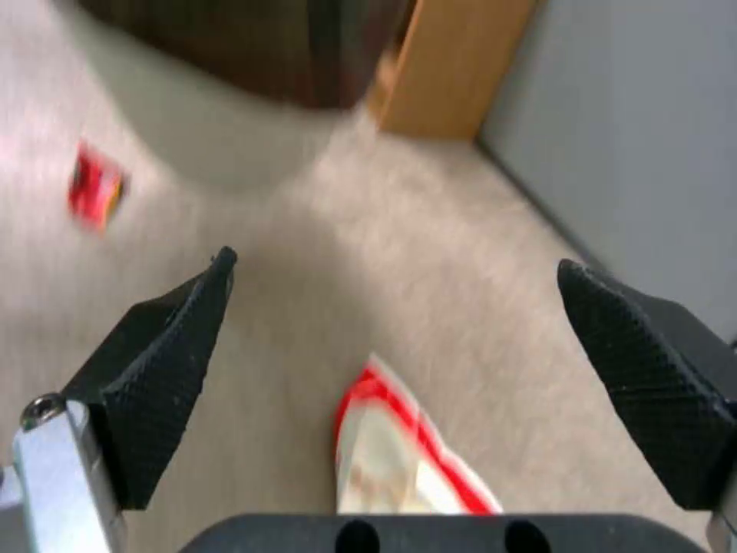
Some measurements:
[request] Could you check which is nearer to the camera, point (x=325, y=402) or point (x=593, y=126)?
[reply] Point (x=325, y=402).
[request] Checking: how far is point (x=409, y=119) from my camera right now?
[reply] Roughly 709 millimetres.
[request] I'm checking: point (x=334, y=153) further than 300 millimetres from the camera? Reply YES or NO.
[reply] YES.
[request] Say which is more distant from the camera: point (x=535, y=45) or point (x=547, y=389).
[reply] Point (x=535, y=45).
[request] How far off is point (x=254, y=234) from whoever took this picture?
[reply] Roughly 444 millimetres.
